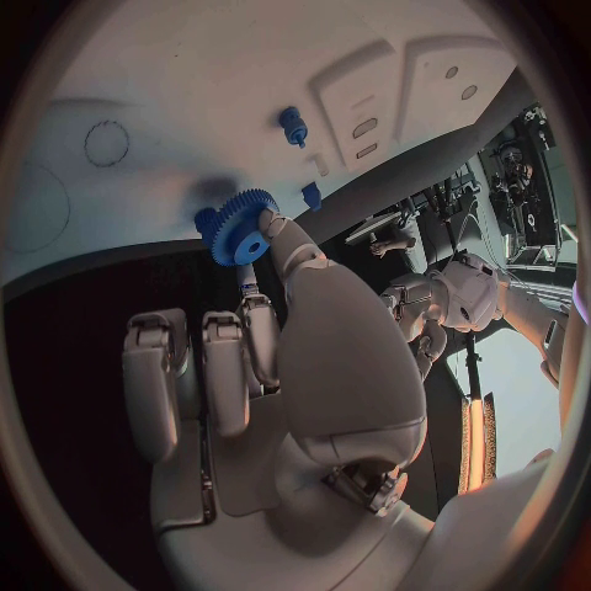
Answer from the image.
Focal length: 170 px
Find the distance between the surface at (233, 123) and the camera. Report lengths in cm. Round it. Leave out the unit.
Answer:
8
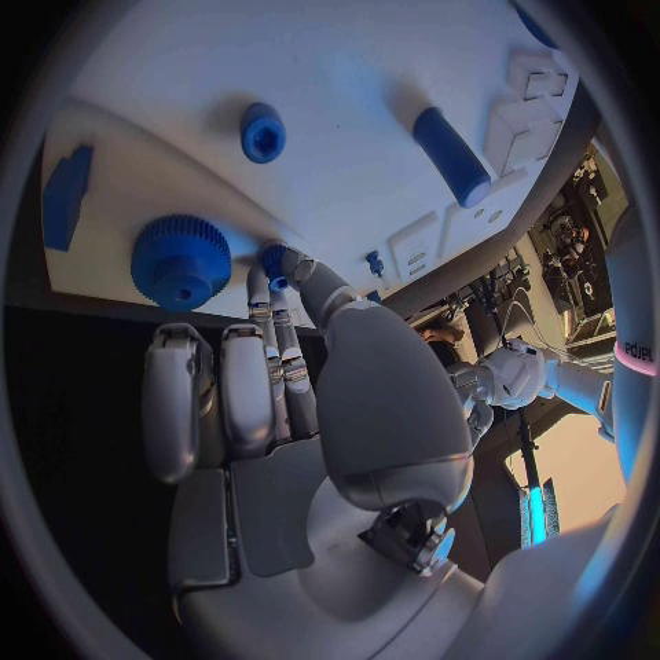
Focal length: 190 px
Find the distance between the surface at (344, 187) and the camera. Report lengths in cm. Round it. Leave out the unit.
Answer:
10
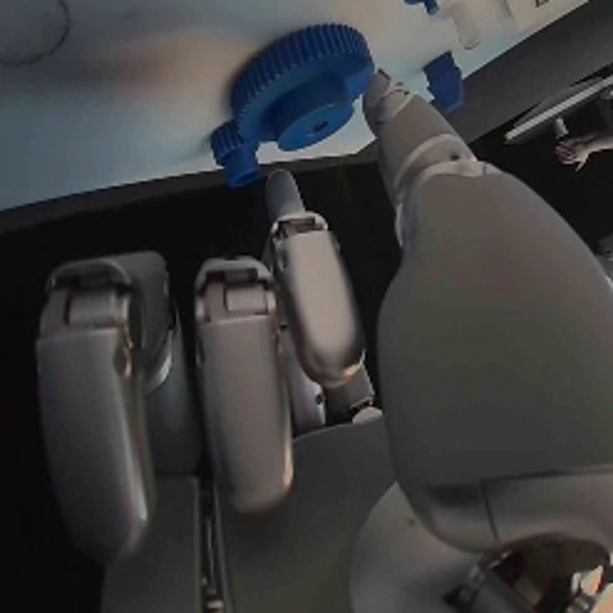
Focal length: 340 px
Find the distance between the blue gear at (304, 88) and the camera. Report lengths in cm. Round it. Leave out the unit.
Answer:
12
